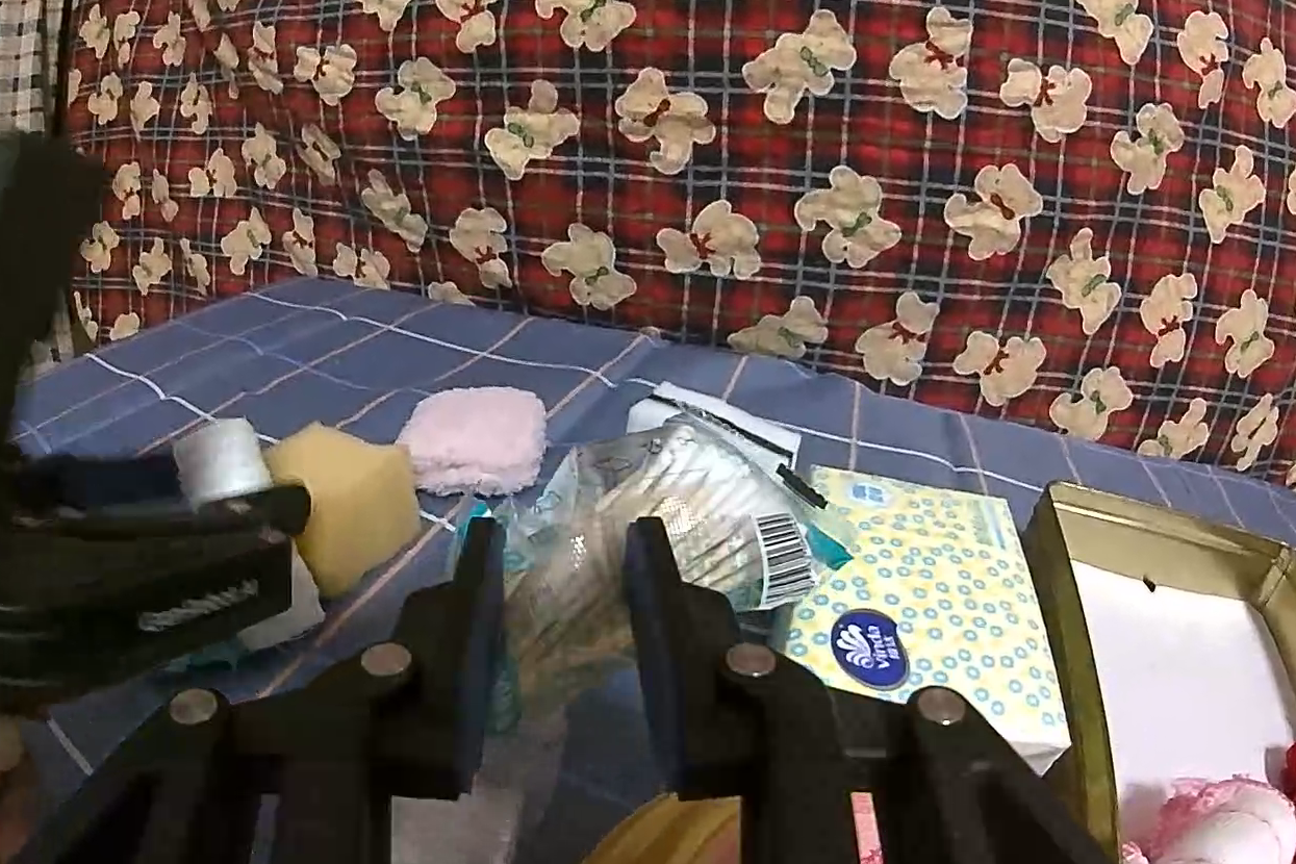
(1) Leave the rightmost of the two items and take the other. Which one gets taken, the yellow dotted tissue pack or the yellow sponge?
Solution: the yellow sponge
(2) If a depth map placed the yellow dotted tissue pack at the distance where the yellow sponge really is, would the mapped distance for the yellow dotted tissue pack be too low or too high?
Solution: too high
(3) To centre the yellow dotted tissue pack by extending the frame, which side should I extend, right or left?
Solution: right
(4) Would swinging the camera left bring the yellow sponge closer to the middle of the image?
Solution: yes
